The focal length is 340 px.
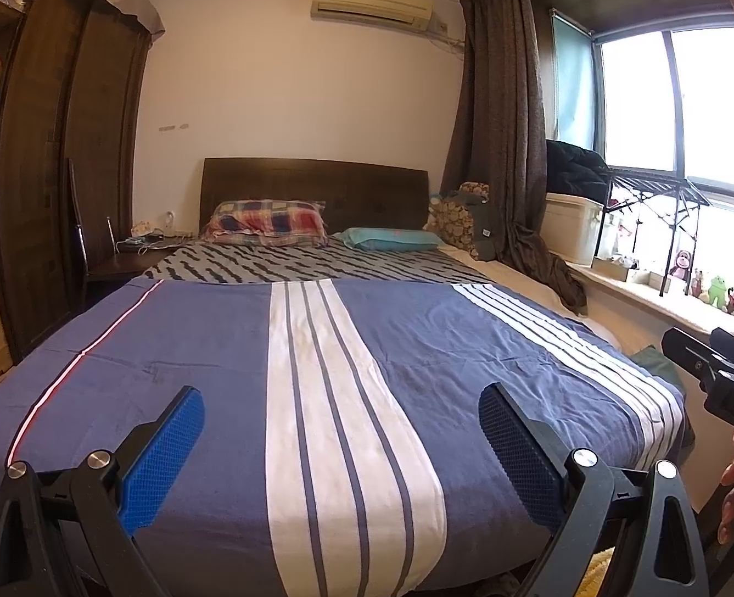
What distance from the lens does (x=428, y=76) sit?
2005 millimetres

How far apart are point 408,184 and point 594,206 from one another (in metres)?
1.243

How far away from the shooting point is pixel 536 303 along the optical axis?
1147 millimetres

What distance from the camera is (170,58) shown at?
1582 millimetres

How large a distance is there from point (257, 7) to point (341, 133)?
1168 mm

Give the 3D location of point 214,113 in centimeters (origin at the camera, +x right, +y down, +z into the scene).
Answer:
(-97.9, -120.9, 180.7)

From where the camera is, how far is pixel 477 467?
0.384m

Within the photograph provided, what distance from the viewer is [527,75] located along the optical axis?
133.9 centimetres

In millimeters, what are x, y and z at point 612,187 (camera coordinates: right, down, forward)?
(1315, -576, 1370)

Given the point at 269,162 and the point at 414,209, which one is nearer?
the point at 269,162

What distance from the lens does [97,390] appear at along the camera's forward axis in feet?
1.359

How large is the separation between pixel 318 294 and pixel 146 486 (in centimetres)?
95.9

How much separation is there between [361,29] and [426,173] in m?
1.164

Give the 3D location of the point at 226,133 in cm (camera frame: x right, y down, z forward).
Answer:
(-89.8, -107.5, 187.0)

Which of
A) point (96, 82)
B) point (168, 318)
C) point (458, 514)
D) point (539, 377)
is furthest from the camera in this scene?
point (96, 82)

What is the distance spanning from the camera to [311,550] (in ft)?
0.963

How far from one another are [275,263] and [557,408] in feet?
3.964

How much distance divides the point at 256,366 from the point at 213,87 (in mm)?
2067

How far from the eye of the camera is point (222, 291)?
0.970 meters

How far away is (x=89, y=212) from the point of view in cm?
130.8

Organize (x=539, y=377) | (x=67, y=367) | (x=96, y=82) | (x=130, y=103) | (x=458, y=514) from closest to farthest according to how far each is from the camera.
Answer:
1. (x=458, y=514)
2. (x=67, y=367)
3. (x=539, y=377)
4. (x=96, y=82)
5. (x=130, y=103)

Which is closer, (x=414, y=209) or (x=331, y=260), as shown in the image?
(x=331, y=260)

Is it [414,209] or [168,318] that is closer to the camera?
[168,318]
